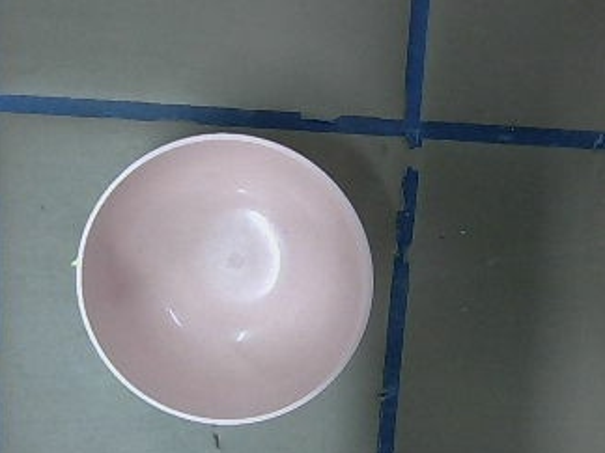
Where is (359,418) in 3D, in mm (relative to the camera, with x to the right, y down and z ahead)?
(34, 115, 512)

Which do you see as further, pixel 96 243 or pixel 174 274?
pixel 174 274

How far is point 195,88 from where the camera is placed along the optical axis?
488mm

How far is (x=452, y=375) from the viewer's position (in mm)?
508

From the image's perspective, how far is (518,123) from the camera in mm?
490

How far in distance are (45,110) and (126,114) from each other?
1.77 inches

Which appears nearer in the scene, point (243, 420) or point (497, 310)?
point (243, 420)

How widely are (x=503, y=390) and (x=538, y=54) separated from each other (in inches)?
7.63

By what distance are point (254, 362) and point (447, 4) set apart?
0.734ft

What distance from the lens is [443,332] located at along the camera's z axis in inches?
19.89

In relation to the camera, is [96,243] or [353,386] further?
[353,386]

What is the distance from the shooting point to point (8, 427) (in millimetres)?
513

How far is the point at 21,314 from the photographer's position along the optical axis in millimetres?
505

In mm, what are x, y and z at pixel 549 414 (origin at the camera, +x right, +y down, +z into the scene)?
(148, 113, 511)

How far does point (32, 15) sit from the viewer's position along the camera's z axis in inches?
19.03

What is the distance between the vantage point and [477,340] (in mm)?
506

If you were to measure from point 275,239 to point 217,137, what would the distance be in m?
0.085

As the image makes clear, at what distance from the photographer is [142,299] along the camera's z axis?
1.576ft

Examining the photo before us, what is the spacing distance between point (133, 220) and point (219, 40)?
0.364 feet

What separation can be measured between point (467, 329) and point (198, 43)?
223mm

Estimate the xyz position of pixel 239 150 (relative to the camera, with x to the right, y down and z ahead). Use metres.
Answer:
(-0.031, -0.038, 0.434)
